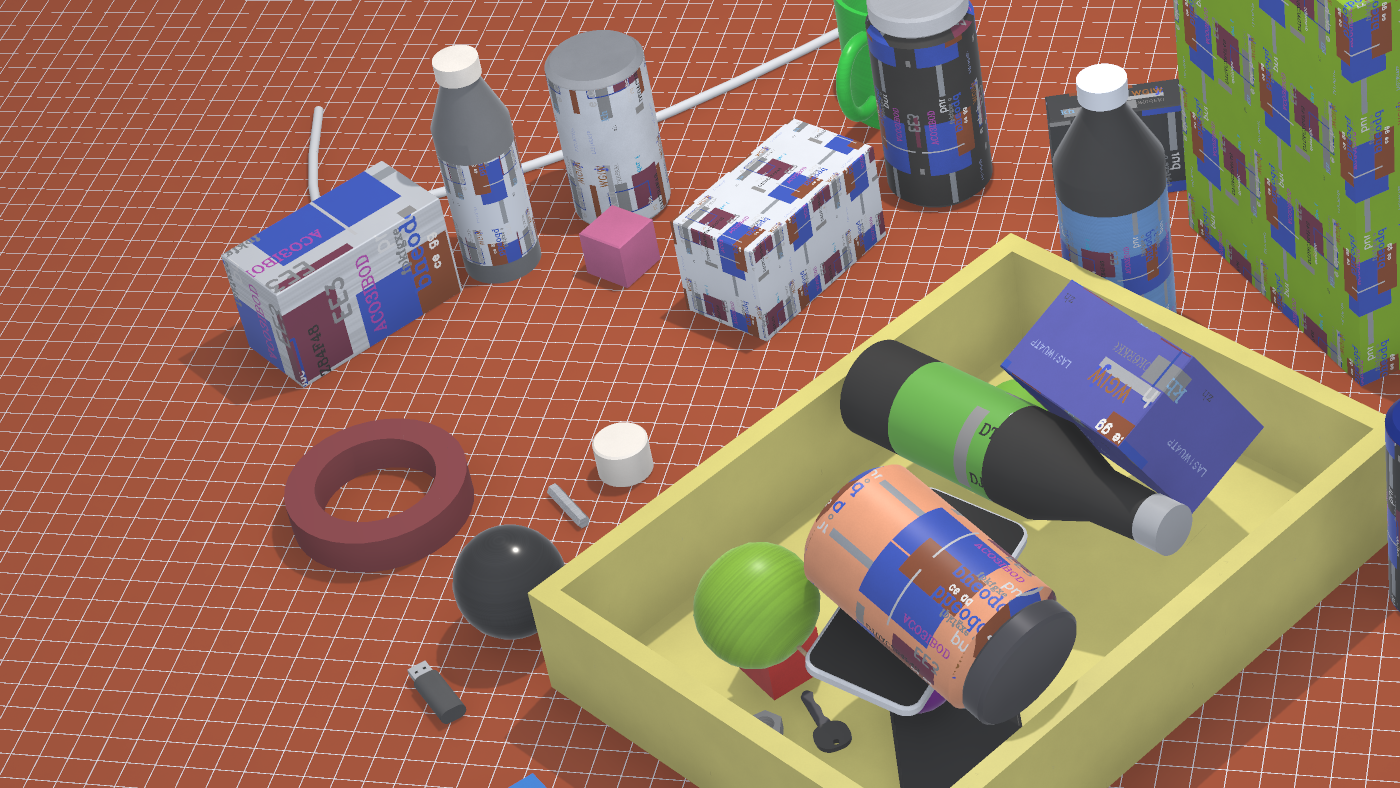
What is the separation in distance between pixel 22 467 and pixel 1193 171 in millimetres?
771

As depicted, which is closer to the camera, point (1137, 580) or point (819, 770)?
point (819, 770)

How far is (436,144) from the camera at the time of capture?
214.5 cm

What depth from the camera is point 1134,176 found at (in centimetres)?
195.8

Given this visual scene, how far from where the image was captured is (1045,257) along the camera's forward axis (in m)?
2.015

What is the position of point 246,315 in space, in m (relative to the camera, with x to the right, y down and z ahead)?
(-0.296, -0.051, 2.163)

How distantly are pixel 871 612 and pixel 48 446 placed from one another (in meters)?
0.646

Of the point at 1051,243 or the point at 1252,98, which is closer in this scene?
the point at 1252,98

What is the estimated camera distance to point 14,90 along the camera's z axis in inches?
97.37

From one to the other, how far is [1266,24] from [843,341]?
34.9 centimetres

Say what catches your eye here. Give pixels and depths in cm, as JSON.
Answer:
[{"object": "bottle", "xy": [1000, 446], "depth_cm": 185.3}, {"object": "can", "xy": [607, 124], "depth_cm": 216.8}]

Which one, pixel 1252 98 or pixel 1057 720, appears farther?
pixel 1252 98

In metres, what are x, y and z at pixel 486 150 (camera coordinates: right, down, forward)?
(-0.137, -0.157, 2.135)

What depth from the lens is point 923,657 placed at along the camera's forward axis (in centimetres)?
173.8

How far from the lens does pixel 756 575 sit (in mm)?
1793

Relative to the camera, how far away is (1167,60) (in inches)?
89.77

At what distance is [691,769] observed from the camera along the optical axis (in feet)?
5.974

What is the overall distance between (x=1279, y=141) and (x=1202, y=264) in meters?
0.157
